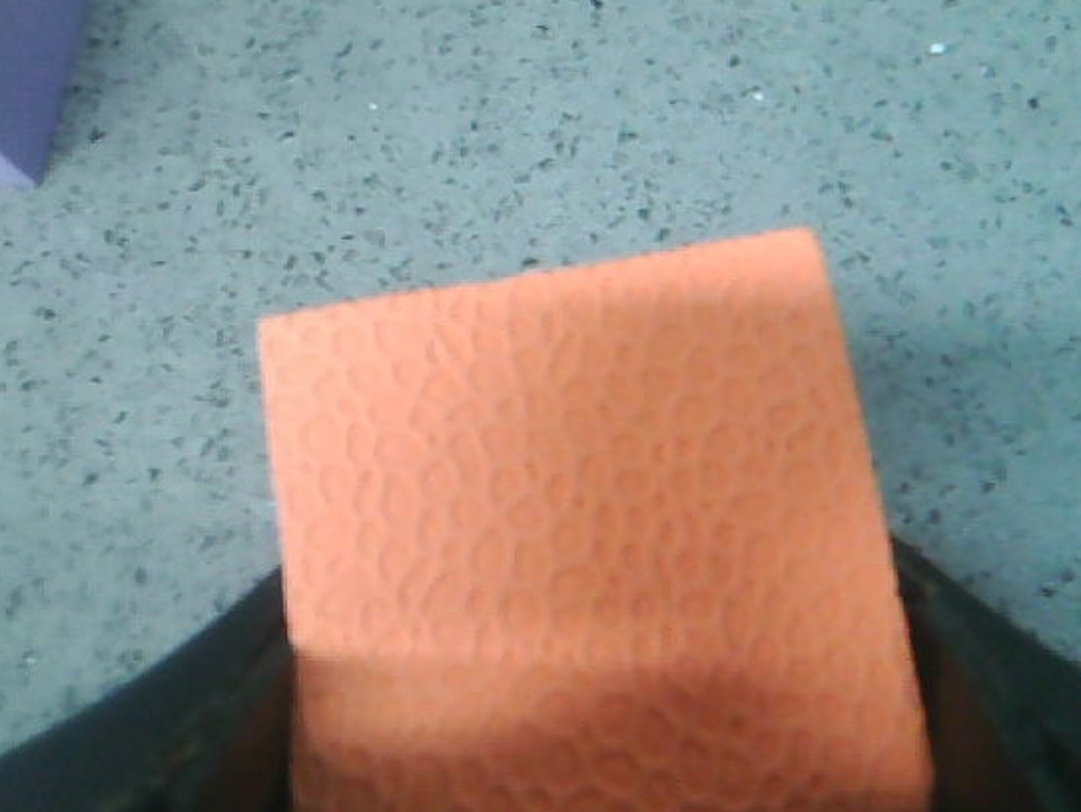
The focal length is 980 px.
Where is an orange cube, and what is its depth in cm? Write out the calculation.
Pixel: (587, 563)
Opposite edges: (287, 627), (886, 530)
Size in pixels = sqrt((886 - 287)^2 + (627 - 530)^2) = 607 px
Actual size: about 5.6 cm
Depth = focal length * actual size / size in pixels = 980 * 5.6 / 607 = 9.0 cm
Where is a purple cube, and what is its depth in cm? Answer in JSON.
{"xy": [18, 44], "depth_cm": 17.2}
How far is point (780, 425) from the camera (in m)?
0.095
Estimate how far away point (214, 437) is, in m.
0.164
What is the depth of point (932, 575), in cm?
9.9
